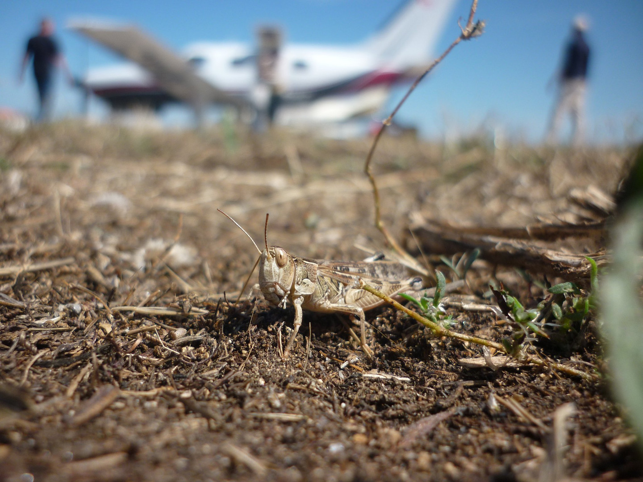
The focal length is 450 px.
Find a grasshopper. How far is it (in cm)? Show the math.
Position in the image: (325, 284)
Opposite edges: (260, 273), (416, 290)
Size in the image = √((416 − 260)² + (290 − 273)²) = 157 px
Physical size ≈ 3.3 cm
Distance from the camera = focal length × physical size ÷ size in the image = 450 × 3.3 ÷ 157 = 9.5 cm
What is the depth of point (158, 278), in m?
0.12
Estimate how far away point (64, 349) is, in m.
0.08
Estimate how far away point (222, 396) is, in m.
0.07
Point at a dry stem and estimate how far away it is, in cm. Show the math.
Position in the image: (475, 339)
Opposite edges: (359, 287), (594, 380)
Size in the image = √((594 − 359)² + (380 − 287)²) = 253 px
Physical size ≈ 4.8 cm
Distance from the camera = focal length × physical size ÷ size in the image = 450 × 4.8 ÷ 253 = 8.5 cm
